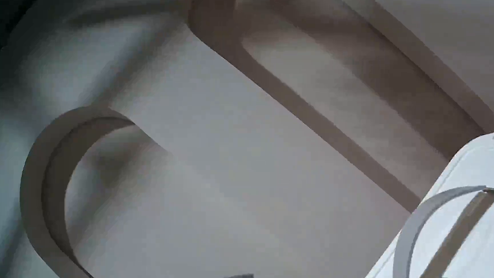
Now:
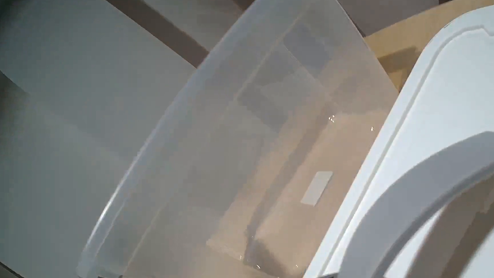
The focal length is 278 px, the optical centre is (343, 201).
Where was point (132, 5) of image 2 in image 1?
[273, 85]
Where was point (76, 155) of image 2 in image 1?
[217, 216]
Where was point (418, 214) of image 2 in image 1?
moved
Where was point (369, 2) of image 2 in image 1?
[493, 78]
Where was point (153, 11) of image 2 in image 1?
[293, 93]
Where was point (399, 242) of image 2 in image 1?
moved
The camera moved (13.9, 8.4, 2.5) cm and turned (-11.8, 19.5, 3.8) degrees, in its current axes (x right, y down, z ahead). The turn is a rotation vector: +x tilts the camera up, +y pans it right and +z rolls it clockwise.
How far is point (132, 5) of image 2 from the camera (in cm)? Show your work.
In image 1: (273, 85)
Lens distortion: too large to triangulate
Depth ≈ 107.5 cm
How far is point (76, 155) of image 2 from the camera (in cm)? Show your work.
In image 1: (217, 216)
Lens distortion: too large to triangulate
Depth ≈ 105.1 cm
